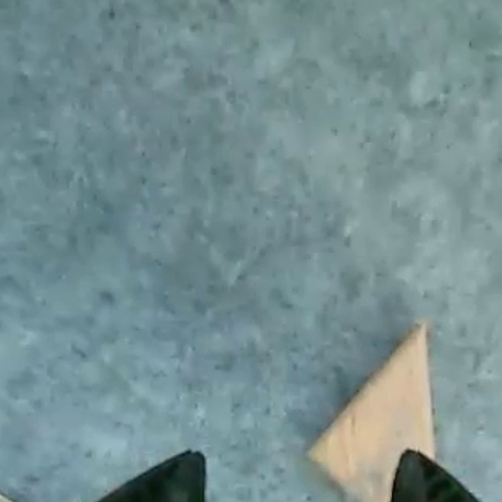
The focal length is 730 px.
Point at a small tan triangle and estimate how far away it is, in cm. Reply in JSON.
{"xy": [382, 421], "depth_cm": 14.8}
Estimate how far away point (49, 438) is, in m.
0.154
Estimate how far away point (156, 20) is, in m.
0.148
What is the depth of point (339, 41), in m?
0.146
